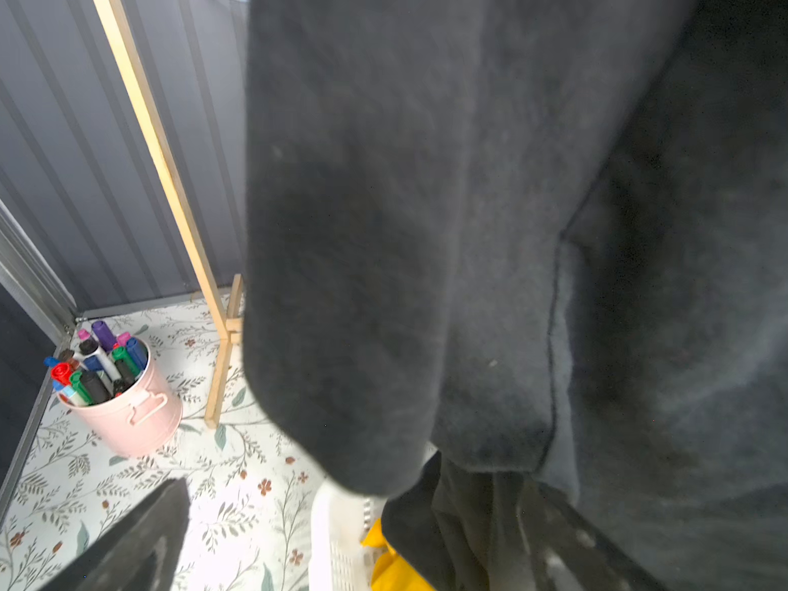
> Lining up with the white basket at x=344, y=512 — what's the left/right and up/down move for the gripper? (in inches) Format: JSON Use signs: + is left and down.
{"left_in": 0.2, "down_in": 8.5}
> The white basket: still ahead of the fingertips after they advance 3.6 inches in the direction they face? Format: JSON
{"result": true}
